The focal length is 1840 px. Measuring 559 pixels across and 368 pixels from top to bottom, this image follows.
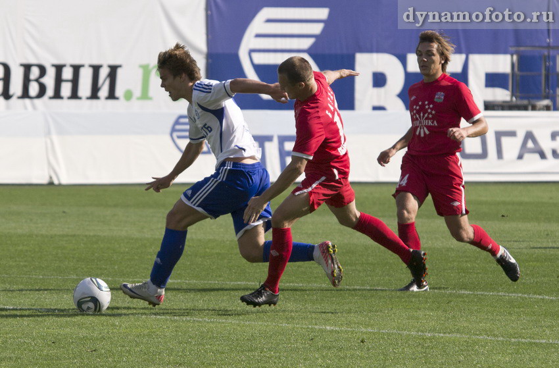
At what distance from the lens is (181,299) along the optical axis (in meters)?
13.6

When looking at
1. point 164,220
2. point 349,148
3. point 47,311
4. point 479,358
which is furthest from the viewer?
point 349,148

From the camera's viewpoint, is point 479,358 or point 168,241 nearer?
point 479,358

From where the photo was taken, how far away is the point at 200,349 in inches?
388

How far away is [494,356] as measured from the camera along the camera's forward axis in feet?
31.3

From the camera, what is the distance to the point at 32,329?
36.0 ft

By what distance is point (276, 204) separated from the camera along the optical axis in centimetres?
3247

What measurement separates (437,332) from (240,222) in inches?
103

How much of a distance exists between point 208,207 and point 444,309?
5.78 feet

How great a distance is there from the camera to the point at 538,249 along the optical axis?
20.2m

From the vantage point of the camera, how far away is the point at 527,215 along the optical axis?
94.9ft

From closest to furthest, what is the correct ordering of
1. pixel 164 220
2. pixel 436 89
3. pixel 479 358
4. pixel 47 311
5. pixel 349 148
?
1. pixel 479 358
2. pixel 47 311
3. pixel 436 89
4. pixel 164 220
5. pixel 349 148

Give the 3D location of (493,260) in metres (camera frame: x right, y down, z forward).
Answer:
(2.16, 0.77, 18.56)

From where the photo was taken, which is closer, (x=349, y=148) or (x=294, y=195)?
(x=294, y=195)

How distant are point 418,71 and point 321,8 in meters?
3.16

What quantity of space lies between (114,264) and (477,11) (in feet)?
107

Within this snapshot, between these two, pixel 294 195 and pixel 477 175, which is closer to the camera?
pixel 294 195

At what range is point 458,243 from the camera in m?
21.9

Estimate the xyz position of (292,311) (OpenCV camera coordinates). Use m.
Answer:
(0.09, 0.86, 12.42)

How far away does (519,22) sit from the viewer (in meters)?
49.5

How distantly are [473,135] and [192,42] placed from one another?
3487 cm

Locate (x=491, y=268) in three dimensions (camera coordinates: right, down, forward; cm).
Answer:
(201, 80, 1742)

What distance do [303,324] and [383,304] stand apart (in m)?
1.82
